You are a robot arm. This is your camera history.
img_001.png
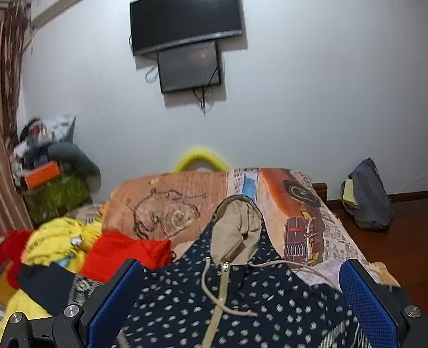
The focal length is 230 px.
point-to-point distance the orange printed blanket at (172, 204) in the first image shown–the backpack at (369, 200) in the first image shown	120.2cm
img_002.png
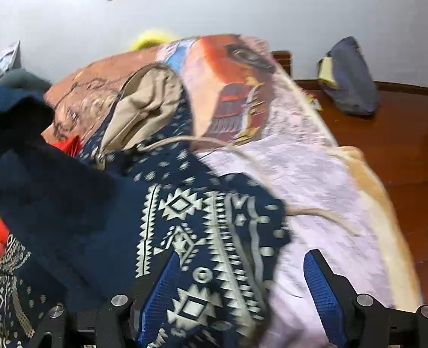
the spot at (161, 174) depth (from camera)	26.2cm
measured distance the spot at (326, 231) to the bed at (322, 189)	5.3cm
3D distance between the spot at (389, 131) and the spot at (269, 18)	90.8cm
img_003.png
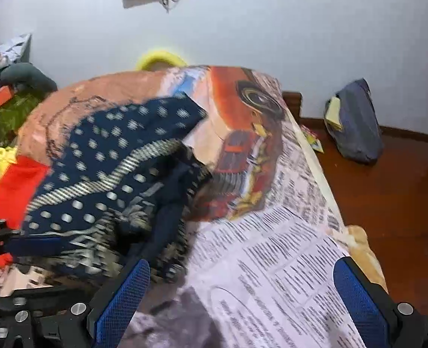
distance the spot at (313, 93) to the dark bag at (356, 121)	31.6cm
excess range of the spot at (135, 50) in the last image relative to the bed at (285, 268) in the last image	93.3cm
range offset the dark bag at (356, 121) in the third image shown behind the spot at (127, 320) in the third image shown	97.1cm
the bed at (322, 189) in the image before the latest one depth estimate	22.3cm
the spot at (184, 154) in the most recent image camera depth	27.9cm
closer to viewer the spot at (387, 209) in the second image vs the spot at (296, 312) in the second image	the spot at (296, 312) in the second image
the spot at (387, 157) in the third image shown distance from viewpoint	112.7cm
